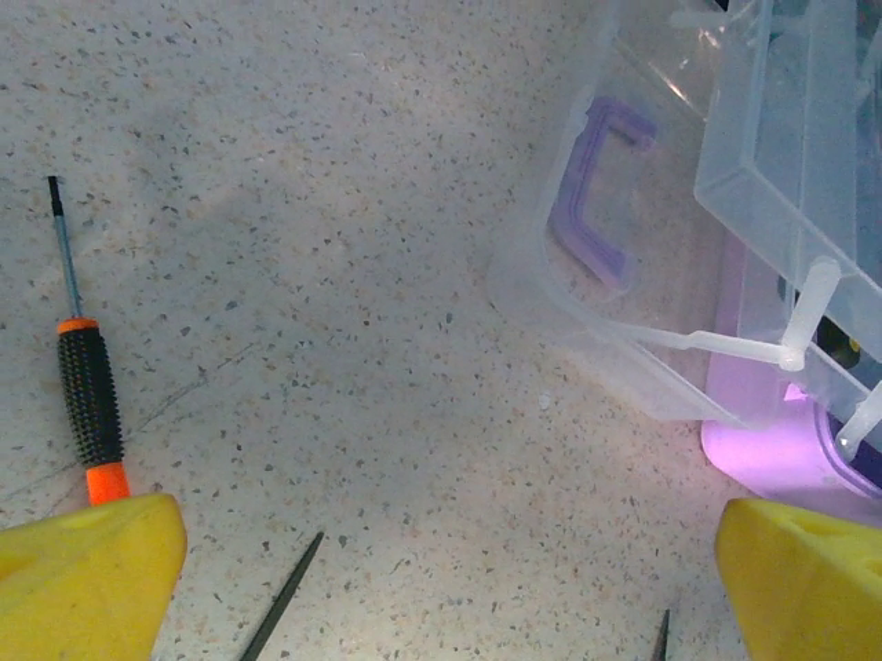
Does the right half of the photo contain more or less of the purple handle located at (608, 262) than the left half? more
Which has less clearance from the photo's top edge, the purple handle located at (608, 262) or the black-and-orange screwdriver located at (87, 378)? the purple handle
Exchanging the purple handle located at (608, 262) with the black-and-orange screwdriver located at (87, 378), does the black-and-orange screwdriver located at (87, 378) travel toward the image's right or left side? right
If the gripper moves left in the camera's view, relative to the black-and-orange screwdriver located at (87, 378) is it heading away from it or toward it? toward it
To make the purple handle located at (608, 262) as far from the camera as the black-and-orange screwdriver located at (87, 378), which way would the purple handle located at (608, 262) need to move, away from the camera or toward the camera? toward the camera
